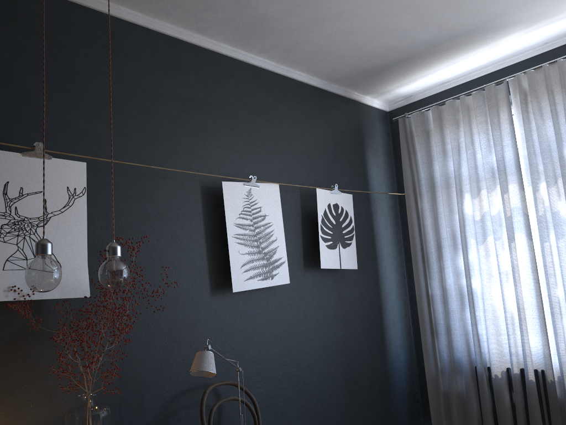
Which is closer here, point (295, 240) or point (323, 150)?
point (295, 240)

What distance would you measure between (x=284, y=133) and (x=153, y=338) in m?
1.70

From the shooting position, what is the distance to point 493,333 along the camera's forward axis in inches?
138

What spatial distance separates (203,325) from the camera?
9.11 feet

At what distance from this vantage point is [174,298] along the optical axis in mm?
2683

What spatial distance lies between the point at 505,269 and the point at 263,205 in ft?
5.92

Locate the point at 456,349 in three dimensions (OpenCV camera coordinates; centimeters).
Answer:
(132, 98, 374)

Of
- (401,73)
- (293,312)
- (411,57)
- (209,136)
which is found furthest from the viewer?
(401,73)

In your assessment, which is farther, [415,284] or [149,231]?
[415,284]

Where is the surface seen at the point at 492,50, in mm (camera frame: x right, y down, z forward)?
(1514, -1230, 3546)

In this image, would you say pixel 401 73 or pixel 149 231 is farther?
pixel 401 73

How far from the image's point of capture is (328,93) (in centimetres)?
391

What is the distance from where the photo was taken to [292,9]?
2.86m

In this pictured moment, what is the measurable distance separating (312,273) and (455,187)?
1.34 m

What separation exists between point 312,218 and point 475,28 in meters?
1.67

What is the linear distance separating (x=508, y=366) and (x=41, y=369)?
9.77ft

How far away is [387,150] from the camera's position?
14.3 feet

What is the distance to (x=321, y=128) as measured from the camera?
12.4ft

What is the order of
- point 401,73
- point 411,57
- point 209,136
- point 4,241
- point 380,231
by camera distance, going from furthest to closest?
point 380,231
point 401,73
point 411,57
point 209,136
point 4,241

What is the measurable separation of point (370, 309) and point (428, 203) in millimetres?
966

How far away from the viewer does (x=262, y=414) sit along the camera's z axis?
296cm

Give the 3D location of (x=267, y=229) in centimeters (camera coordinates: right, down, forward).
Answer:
(-10, 6, 311)

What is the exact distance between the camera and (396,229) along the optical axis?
14.0ft
